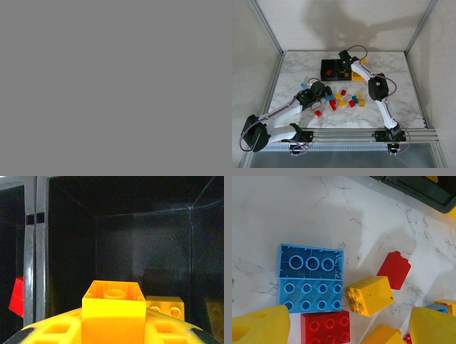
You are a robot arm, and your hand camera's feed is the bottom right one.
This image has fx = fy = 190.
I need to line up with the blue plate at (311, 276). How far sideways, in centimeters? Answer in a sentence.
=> Relative to the jaws, the side-to-side position of the blue plate at (311, 276) is 3.8cm to the left.
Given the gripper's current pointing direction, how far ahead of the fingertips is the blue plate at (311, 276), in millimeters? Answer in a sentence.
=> The along-axis distance from the fingertips to the blue plate at (311, 276) works out to 85mm.
